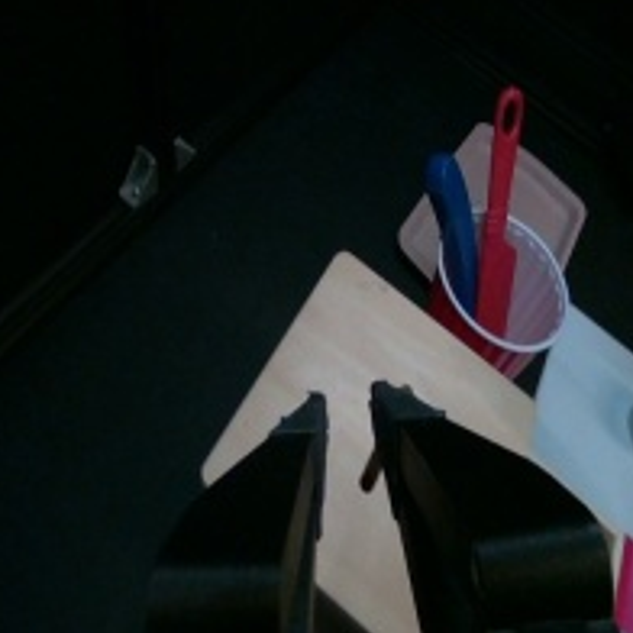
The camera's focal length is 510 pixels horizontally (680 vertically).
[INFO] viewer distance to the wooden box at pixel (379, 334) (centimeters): 31.5
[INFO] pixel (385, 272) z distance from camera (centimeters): 50.5
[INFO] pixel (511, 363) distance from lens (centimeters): 35.9
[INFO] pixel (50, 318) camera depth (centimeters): 41.1
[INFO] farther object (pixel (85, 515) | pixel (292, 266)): pixel (292, 266)
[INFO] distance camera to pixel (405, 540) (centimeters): 11.8
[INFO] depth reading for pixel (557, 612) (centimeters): 6.9
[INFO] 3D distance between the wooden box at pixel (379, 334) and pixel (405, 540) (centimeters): 20.0
